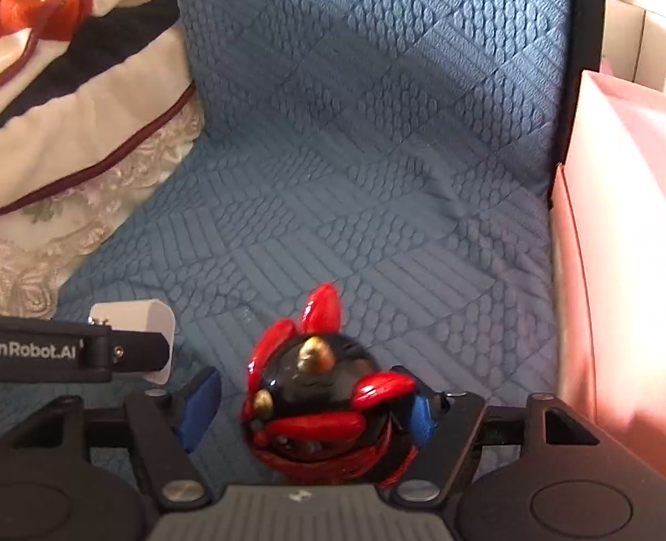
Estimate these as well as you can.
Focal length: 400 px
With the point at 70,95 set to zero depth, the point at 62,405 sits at -0.177 m.
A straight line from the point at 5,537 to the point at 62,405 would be 0.045 m long.
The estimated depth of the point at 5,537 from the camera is 0.032 m.
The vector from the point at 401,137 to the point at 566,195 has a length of 0.159 m.
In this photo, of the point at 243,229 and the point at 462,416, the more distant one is the point at 243,229.
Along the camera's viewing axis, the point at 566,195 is 0.259 m out.
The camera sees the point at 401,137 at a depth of 0.353 m.
